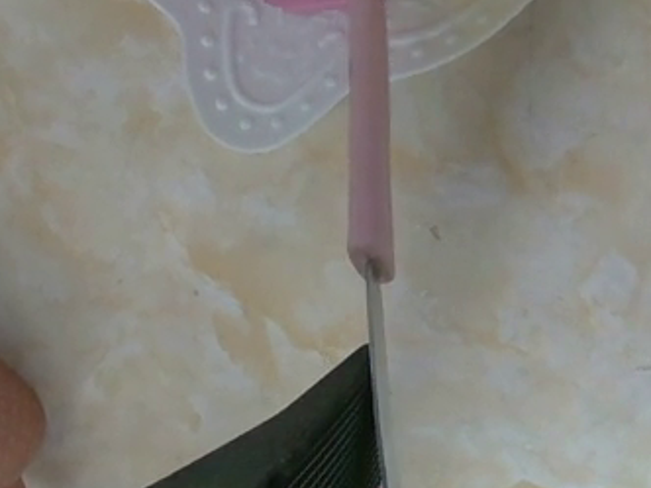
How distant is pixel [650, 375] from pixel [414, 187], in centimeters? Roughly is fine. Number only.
9

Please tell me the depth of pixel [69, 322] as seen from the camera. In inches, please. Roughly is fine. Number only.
11

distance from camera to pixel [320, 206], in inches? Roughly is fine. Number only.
10

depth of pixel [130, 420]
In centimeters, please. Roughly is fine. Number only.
29

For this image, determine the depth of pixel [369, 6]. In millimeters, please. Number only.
147

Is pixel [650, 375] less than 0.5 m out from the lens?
yes

